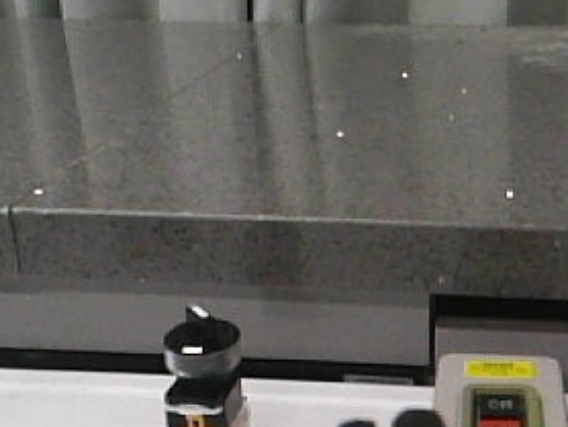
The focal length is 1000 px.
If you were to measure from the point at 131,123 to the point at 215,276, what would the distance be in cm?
21.7

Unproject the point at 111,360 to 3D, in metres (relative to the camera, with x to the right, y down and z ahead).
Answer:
(-0.097, 0.083, 0.582)

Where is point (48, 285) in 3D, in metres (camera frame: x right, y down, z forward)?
(-0.128, 0.039, 0.568)

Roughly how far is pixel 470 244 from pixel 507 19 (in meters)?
0.64

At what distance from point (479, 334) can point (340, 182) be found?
0.12 m

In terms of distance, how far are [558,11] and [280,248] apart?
69.3cm

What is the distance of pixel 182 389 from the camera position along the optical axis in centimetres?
46.6

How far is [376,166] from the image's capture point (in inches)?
23.55

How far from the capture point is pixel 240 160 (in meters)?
0.62

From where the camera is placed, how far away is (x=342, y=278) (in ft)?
1.71

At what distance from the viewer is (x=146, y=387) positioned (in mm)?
559

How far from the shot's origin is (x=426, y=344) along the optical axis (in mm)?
545

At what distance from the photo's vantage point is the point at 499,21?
107.5cm

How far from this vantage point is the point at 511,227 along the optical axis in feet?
1.62

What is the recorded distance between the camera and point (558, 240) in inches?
19.23

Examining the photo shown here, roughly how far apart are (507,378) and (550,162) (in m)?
0.20

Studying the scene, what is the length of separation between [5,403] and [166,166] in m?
0.16

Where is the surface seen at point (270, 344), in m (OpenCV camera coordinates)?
(-0.007, 0.073, 0.562)
